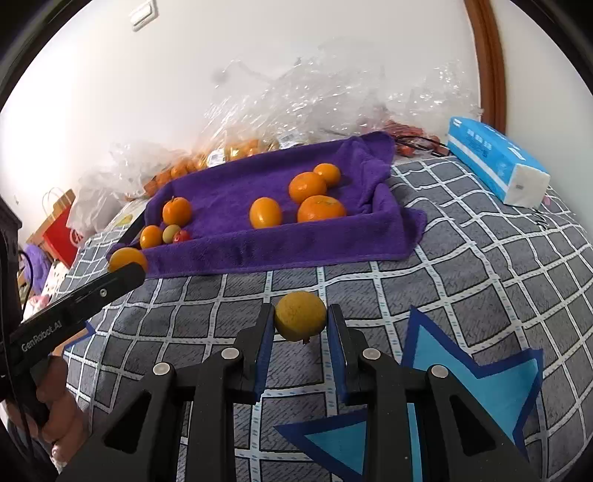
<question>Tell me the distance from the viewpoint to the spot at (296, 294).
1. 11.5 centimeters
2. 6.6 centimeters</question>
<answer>1.</answer>
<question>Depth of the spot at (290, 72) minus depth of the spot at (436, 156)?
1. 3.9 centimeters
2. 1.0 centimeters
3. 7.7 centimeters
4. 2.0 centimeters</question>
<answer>3.</answer>
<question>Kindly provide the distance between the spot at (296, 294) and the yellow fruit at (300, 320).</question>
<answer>1.5 centimeters</answer>
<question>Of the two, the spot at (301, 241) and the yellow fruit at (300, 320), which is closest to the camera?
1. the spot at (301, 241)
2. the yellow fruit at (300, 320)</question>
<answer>2.</answer>
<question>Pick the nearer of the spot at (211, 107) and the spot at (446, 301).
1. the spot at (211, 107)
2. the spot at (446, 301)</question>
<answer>2.</answer>
